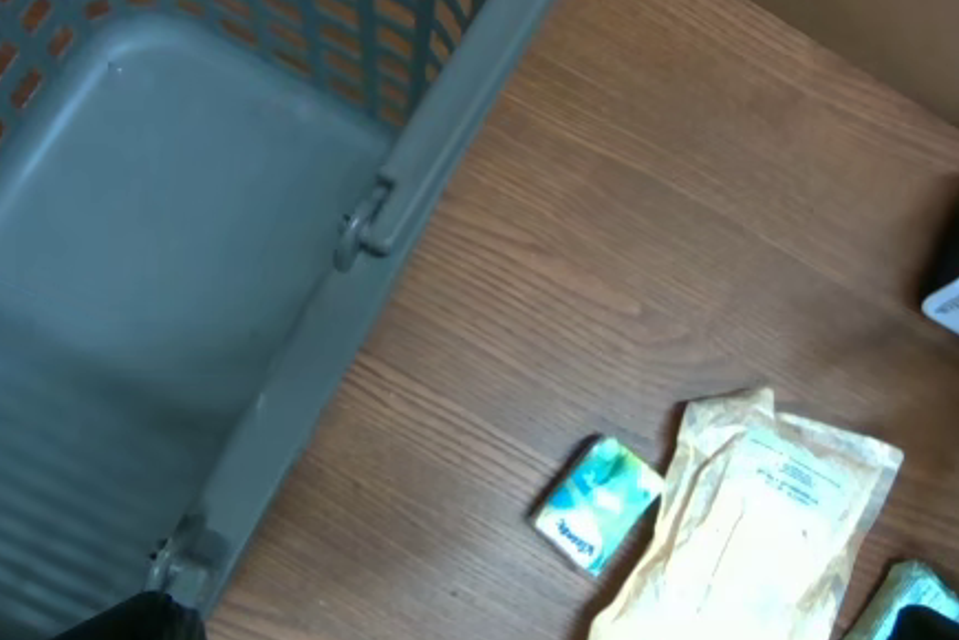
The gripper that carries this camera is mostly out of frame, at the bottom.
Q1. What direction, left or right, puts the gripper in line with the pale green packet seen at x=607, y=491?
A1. It's right for the pale green packet seen at x=607, y=491.

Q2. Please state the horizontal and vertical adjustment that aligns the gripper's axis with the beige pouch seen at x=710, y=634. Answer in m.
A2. Aligning the claw with the beige pouch seen at x=710, y=634 in the gripper frame takes 0.108 m to the right and 0.257 m down.

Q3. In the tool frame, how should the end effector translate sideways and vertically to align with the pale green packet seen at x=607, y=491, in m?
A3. To center the pale green packet seen at x=607, y=491 on the tool axis, the gripper moves 0.045 m to the right and 0.180 m down.

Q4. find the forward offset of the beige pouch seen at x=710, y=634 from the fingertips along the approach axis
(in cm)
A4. 25.4 cm in the pointing direction.

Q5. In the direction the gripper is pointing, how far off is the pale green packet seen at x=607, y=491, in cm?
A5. 29.6 cm from the fingertips.

